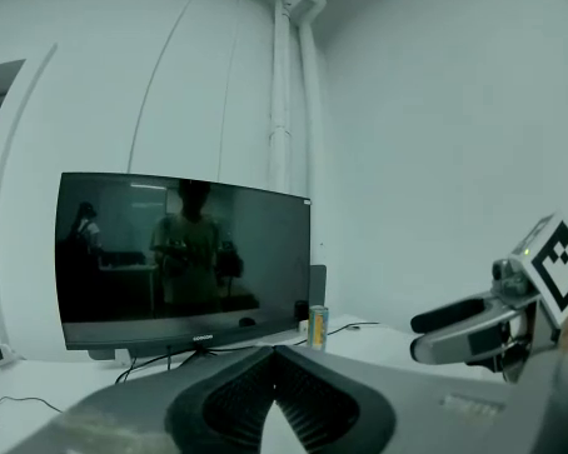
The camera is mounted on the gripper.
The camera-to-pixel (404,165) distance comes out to seven hundred twenty-five millimetres.
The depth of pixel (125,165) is four hundred sixty millimetres.
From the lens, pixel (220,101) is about six hundred fifty-seven millimetres away.
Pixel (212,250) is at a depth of three hundred eighty-five millimetres.
